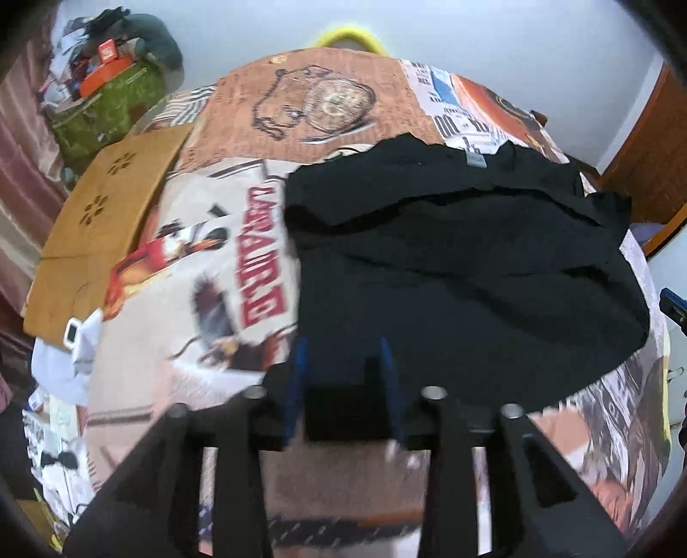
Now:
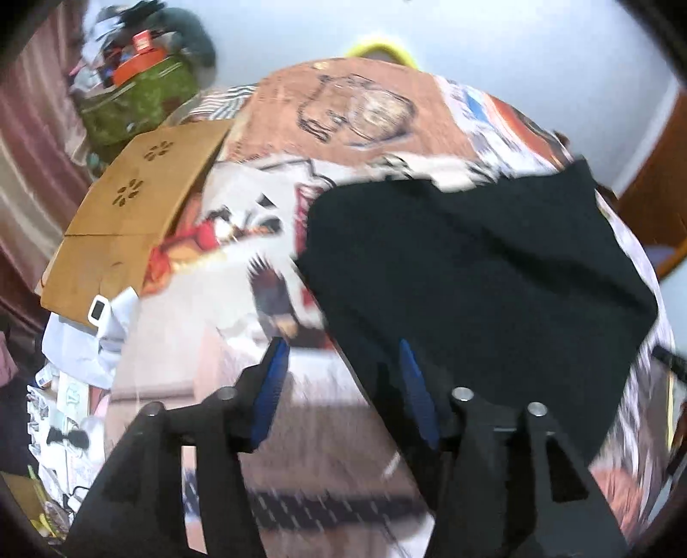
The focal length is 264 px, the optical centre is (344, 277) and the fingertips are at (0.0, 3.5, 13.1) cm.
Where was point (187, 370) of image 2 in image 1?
[145, 392]
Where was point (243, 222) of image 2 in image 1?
[190, 236]
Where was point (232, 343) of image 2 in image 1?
[181, 363]
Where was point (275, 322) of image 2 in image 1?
[217, 340]
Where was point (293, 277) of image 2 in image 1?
[235, 292]
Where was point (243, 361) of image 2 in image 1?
[192, 381]
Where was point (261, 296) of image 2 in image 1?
[204, 315]
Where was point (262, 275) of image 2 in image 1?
[203, 294]
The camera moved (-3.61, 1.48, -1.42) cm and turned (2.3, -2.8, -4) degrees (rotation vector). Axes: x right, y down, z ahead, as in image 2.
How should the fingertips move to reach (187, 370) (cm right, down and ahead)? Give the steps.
In image 1: (145, 392)
Lens distortion: too large to triangulate
Depth ≈ 16.8 cm
Right of the camera ≈ -12.1 cm
Down from the camera ≈ 7.2 cm
From the fingertips = (right, down, depth) - fingertips = (-12.1, 7.2, 16.8) - (0.0, 3.5, 13.1) = (-12.1, 3.7, 3.7) cm
Is that point where the fingertips would close? no
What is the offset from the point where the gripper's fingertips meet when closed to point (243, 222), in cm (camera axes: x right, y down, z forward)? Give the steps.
In image 1: (190, 236)
Lens distortion: too large to triangulate
Depth ≈ 26.5 cm
Right of the camera ≈ -10.9 cm
Down from the camera ≈ -6.0 cm
From the fingertips = (right, down, depth) - fingertips = (-10.9, -6.0, 26.5) - (0.0, 3.5, 13.1) = (-10.9, -9.5, 13.4) cm
Is that point where the fingertips would close? no
